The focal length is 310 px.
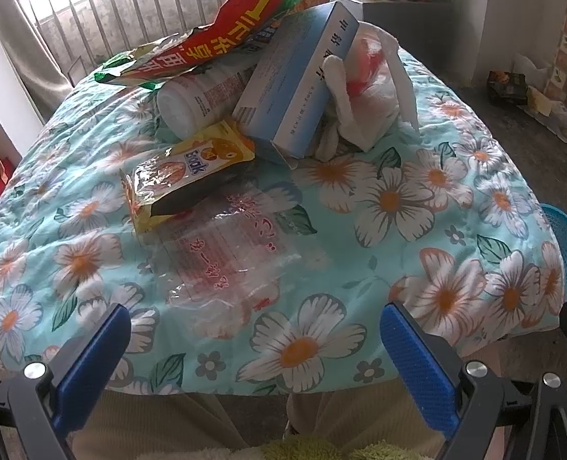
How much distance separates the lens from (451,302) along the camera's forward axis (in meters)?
0.177

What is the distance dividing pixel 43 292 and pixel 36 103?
1.396 m

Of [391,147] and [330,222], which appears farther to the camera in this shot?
[391,147]

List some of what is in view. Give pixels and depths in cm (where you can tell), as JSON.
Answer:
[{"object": "clear plastic wrapper", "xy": [224, 253]}, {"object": "floral quilt", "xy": [406, 213], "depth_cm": 21.5}, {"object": "white plastic bag", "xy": [376, 92], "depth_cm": 30.5}, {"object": "white bottle", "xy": [199, 102], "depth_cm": 24.5}, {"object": "yellow snack packet", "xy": [183, 172], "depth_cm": 20.9}, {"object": "red snack bag", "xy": [224, 36], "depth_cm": 20.4}]

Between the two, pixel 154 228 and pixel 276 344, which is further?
pixel 154 228

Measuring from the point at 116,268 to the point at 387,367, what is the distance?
7.72 inches

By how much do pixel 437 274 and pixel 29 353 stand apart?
303 mm

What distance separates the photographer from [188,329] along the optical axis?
0.579 ft

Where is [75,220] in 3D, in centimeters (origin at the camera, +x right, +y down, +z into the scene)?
(-18.6, -0.8, 23.4)

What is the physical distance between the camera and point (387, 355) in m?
0.171

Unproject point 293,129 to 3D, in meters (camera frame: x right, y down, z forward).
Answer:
(0.008, -0.072, 0.216)

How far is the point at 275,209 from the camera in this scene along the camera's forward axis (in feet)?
0.727

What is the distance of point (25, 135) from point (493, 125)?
1978 mm

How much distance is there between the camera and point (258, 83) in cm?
24.2

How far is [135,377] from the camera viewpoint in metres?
0.171

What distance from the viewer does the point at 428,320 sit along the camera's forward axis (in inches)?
6.85

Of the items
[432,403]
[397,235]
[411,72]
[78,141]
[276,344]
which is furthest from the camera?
[411,72]

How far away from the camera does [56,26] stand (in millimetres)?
1460
